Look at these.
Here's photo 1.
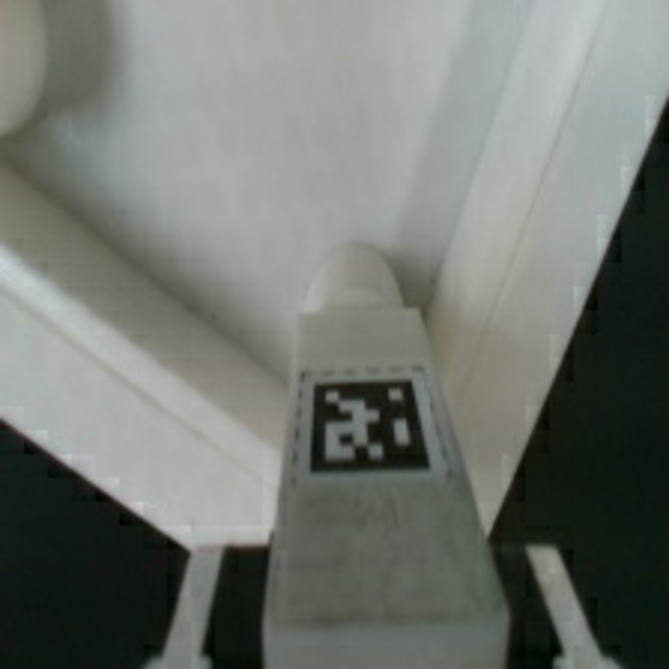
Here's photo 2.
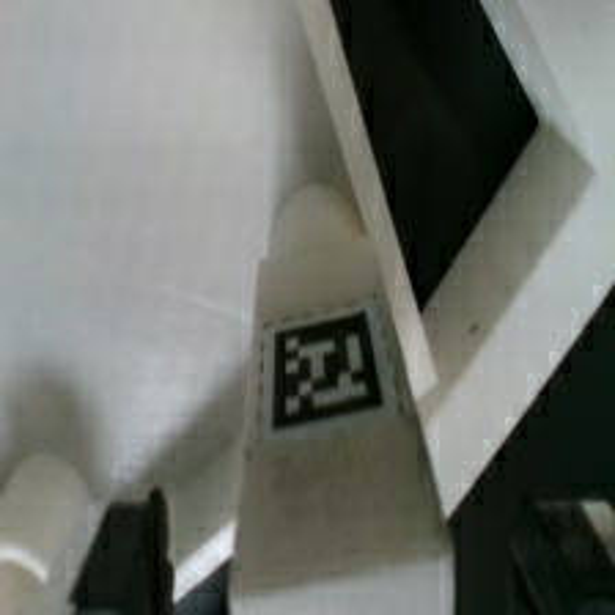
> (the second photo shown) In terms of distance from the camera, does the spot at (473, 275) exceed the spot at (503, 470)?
Nope
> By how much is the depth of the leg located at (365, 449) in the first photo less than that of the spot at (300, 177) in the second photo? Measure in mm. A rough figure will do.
59 mm
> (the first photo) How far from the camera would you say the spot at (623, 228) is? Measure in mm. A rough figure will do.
Approx. 147 mm
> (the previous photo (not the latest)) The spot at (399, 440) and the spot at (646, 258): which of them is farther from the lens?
The spot at (646, 258)
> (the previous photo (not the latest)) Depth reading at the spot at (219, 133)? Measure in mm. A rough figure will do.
Approx. 137 mm
